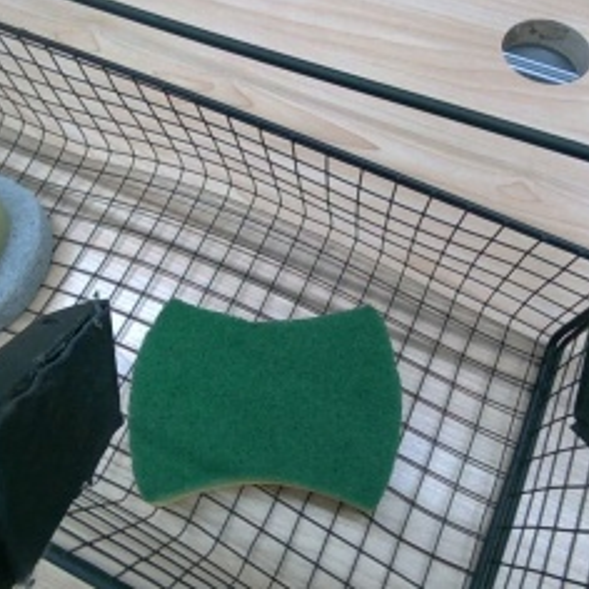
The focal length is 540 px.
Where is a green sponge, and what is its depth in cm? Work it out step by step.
Location: (268, 398)
Edge pixels: (130, 400), (400, 410)
Apparent span = sqrt((400 - 130)^2 + (410 - 400)^2) = 270 px
True span: about 9.9 cm
Distance = focal length * true span / apparent span = 540 * 9.9 / 270 = 19.8 cm
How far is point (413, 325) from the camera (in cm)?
23.7
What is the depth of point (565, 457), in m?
0.21
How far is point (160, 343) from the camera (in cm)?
20.8
